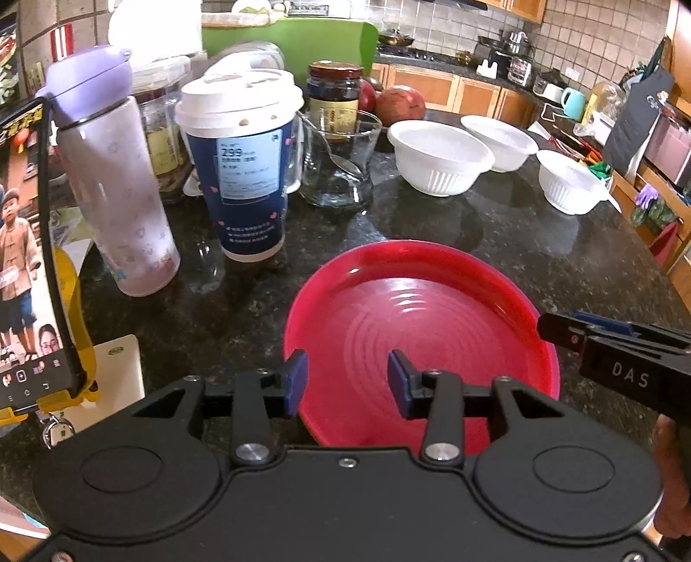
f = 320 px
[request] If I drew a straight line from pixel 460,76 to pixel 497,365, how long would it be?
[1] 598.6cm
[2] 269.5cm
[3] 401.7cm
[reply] [2]
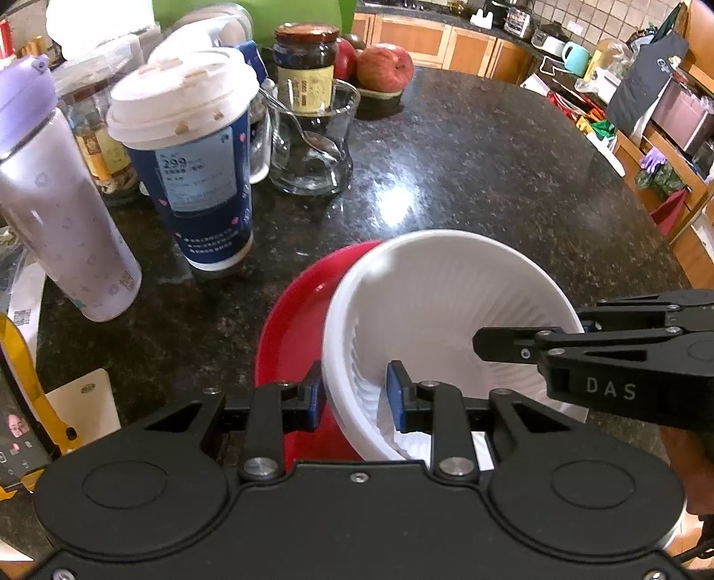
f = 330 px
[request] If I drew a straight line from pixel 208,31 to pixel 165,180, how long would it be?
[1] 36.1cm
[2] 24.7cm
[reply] [2]
